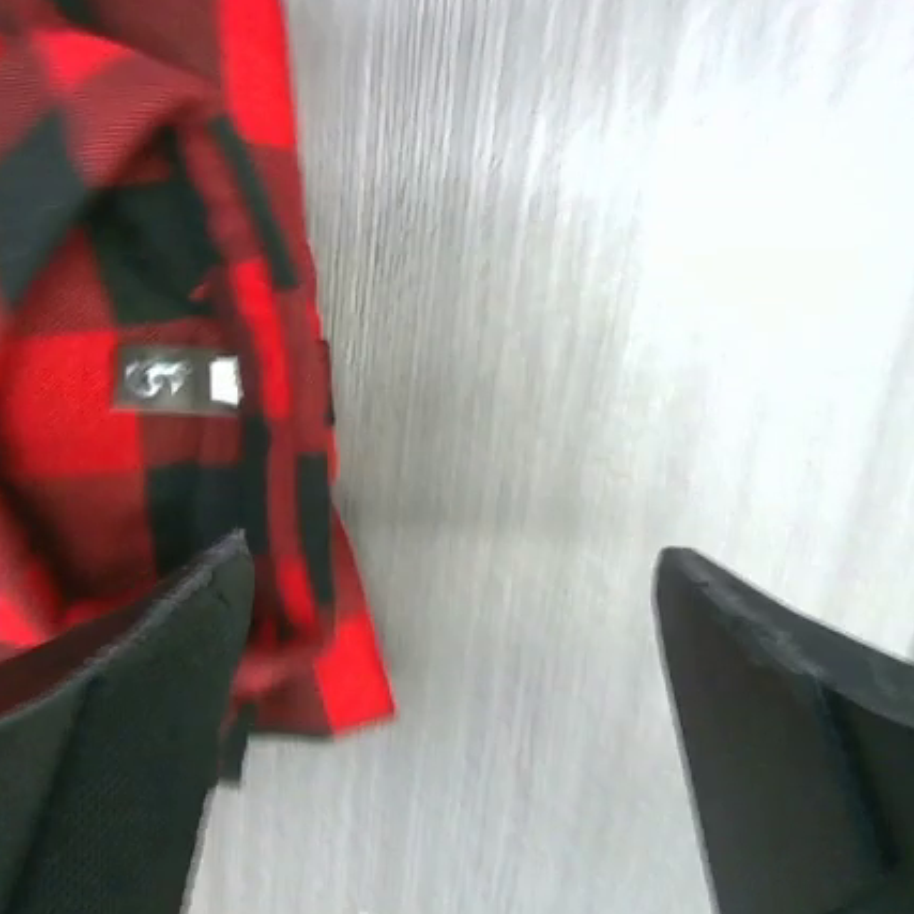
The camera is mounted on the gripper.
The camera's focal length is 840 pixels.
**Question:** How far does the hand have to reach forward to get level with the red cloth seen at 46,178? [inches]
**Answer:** 3.4 in more.

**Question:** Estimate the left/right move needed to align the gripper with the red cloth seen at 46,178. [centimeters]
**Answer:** Roughly 9.3 cm left.

